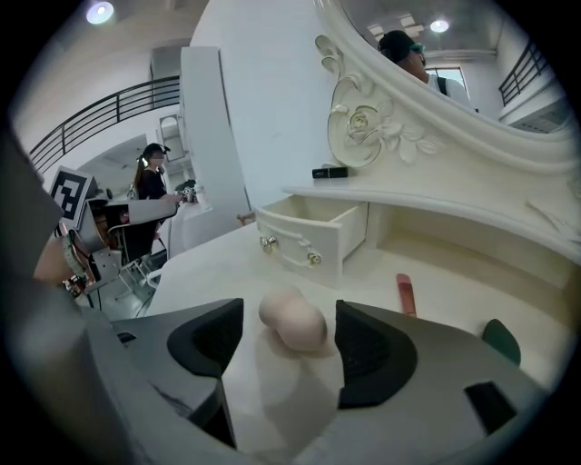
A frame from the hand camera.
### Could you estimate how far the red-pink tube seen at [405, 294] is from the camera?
105 mm

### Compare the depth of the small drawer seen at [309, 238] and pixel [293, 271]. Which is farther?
pixel [293, 271]

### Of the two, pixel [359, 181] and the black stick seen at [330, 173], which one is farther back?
the black stick seen at [330, 173]

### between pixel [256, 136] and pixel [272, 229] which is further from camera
pixel [256, 136]

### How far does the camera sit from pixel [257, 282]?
167 mm

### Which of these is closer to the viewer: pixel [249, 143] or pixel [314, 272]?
pixel [314, 272]

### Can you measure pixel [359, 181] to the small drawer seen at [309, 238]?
147 mm

